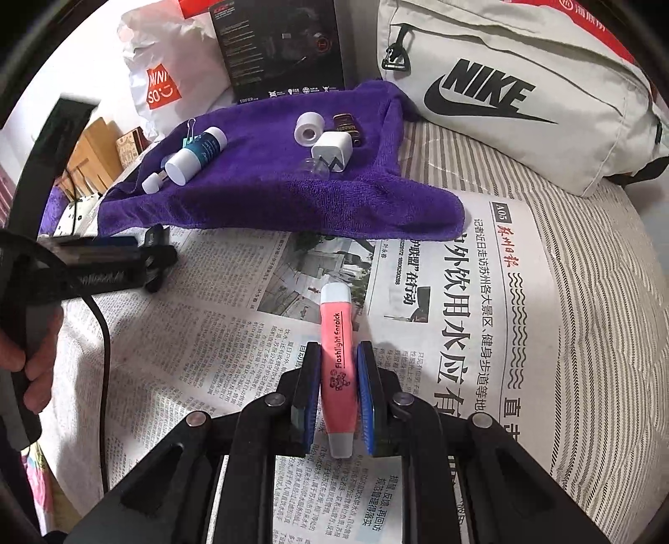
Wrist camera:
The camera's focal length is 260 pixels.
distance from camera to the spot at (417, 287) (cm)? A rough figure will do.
Looks like 14 cm.
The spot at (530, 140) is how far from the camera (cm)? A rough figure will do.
About 17 cm from the camera.
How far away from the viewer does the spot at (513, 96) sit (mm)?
Its depth is about 153 mm.
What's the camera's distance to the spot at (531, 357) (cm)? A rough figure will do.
It's roughly 11 cm from the lens.
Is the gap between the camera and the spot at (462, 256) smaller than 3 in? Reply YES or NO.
NO.
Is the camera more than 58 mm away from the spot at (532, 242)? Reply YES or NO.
YES.
